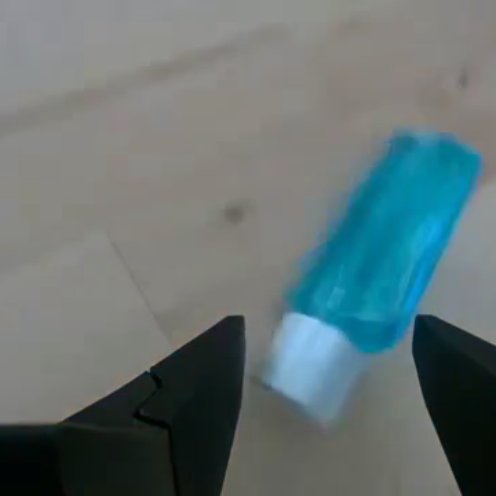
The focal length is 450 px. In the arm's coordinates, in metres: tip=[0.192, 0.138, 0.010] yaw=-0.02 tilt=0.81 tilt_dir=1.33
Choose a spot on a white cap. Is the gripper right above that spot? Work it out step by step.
White cap: pixel (303, 369)
Where the gripper would land: (321, 335)
Offset right in the picture ≈ -0.003 m
Offset up in the picture ≈ -0.008 m
Picture right, in the arm's axes = (cos(yaw), sin(yaw)) = (cos(-0.02), sin(-0.02)) = (1.000, -0.020)
Picture up, in the arm's axes = (-sin(yaw), cos(yaw)) = (0.020, 1.000)
Move = offset right · picture right + offset up · picture up = -0.003 · (1.000, -0.020) + (-0.008) · (0.020, 1.000) = (-0.003, -0.008) m
Goal = tip + move = (0.192, 0.138) + (-0.003, -0.008) = (0.189, 0.130) m
Length of the move = √((-0.003)² + (-0.008)²) = 0.009 m
Lined up (within 0.02 m)? 0.009 < 0.02, so yes
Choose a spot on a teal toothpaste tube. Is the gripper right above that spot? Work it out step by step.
Teal toothpaste tube: pixel (385, 241)
Where the gripper would land: (321, 335)
Offset right in the picture ≈ 0.017 m
Offset up in the picture ≈ 0.026 m
Picture right, in the arm's axes = (cos(yaw), sin(yaw)) = (cos(-0.02), sin(-0.02)) = (1.000, -0.020)
Picture up, in the arm's axes = (-sin(yaw), cos(yaw)) = (0.020, 1.000)
Move = offset right · picture right + offset up · picture up = 0.017 · (1.000, -0.020) + 0.026 · (0.020, 1.000) = (0.018, 0.026) m
Goal = tip + move = (0.192, 0.138) + (0.018, 0.026) = (0.210, 0.164) m
Length of the move = √(0.018² + 0.026²) = 0.032 m
Lined up (within 0.02 m)? 0.032 ≥ 0.02, so no
